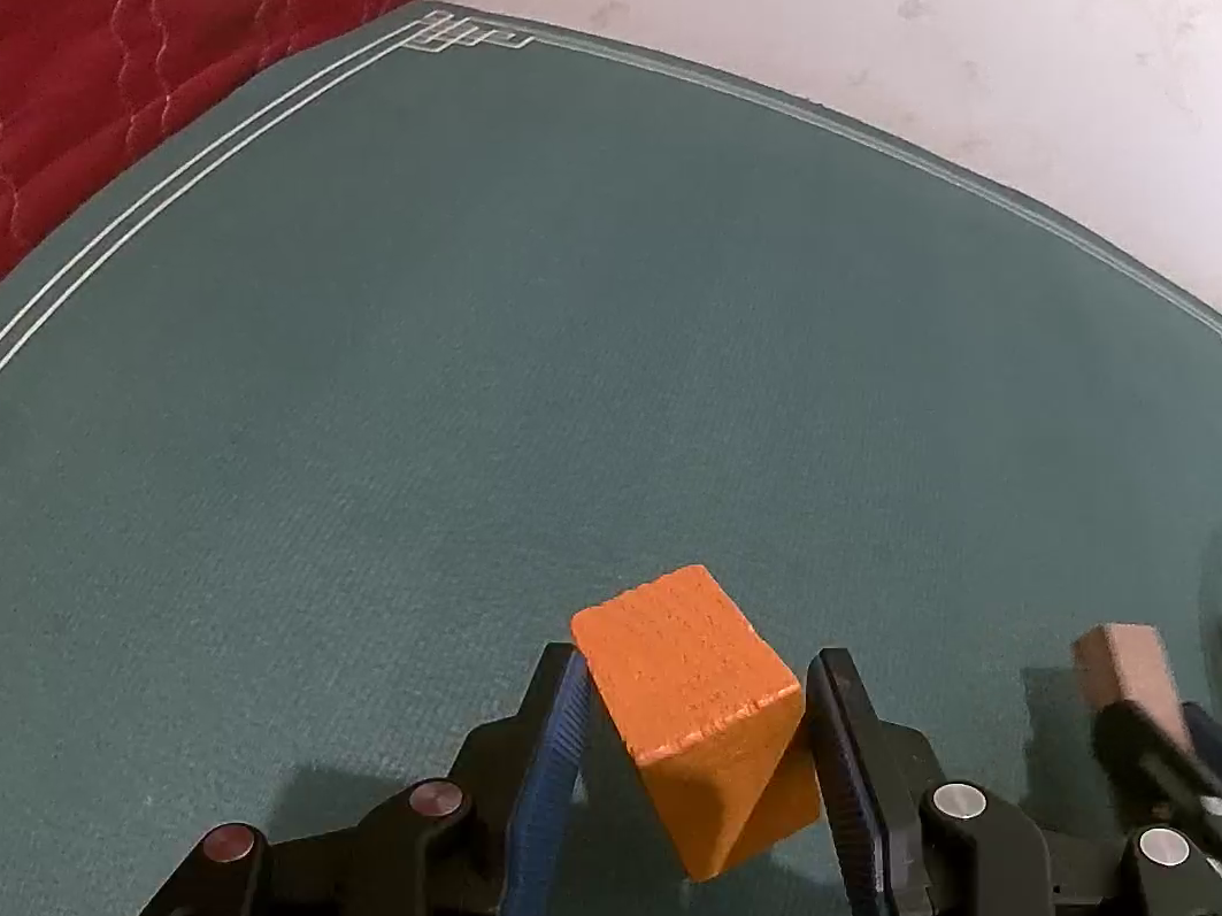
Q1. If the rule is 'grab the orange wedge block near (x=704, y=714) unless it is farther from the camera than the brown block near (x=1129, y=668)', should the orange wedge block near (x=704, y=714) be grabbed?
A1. yes

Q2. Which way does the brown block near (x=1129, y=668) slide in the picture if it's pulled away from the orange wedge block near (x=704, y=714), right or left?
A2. right

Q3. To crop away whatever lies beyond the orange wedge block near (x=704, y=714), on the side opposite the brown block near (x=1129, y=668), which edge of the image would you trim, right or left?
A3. left

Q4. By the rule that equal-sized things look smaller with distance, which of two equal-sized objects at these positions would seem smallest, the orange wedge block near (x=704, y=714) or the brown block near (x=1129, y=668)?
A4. the brown block

